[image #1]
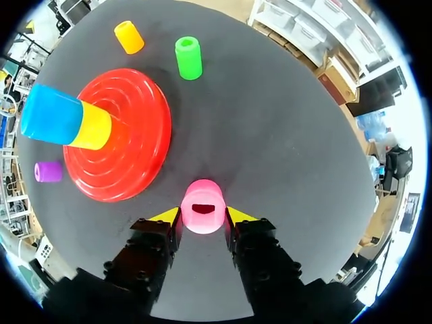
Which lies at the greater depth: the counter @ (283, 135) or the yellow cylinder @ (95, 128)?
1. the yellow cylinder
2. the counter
2

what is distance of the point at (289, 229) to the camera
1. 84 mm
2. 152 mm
2

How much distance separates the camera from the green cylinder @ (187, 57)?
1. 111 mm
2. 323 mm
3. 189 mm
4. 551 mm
1

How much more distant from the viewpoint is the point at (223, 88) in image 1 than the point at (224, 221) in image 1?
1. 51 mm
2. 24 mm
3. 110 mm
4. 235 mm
1

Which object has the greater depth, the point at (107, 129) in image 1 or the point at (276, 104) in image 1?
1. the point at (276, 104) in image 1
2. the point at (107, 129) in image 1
1

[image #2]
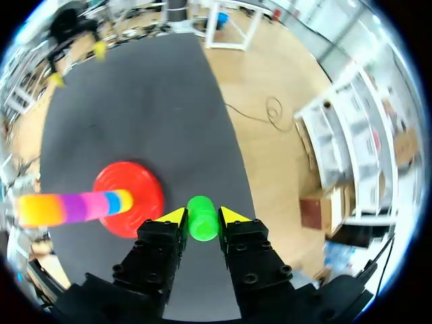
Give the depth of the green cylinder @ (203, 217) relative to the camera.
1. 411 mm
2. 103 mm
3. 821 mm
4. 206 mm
2

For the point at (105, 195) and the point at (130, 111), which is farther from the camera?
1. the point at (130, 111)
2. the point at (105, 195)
1

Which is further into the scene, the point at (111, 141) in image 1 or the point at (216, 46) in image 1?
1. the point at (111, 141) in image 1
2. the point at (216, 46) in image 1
2

